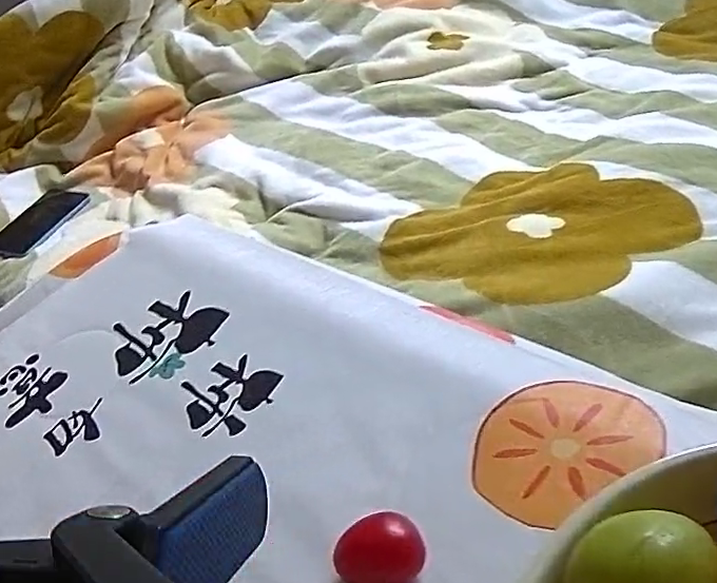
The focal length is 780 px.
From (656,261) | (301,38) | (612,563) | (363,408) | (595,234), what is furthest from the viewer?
(301,38)

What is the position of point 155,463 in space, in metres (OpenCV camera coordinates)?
(-0.101, 0.083, 0.372)

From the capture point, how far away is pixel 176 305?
46.7 cm

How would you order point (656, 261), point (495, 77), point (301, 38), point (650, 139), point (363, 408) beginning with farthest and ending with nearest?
point (301, 38)
point (495, 77)
point (650, 139)
point (656, 261)
point (363, 408)

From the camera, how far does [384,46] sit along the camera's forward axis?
113.7cm

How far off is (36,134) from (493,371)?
0.94m

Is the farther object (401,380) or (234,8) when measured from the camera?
(234,8)

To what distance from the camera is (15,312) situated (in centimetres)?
48.0

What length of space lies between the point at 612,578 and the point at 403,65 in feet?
3.09

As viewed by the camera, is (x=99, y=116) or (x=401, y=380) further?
(x=99, y=116)

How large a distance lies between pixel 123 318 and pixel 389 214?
1.367 ft

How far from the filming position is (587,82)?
978 mm

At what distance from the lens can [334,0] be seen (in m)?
1.25

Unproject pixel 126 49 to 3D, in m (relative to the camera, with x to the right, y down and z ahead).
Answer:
(-0.362, -0.361, 1.121)

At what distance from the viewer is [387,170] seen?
2.969 feet

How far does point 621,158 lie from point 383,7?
561mm

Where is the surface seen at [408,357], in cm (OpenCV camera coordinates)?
(2.5, 3.3, 39.3)

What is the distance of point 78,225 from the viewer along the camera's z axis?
95.6 cm

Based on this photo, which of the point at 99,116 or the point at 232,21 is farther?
the point at 232,21

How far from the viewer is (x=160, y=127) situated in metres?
1.12

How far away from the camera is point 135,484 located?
14.30 inches

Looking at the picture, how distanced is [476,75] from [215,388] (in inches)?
29.48

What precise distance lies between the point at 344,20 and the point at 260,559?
3.391ft
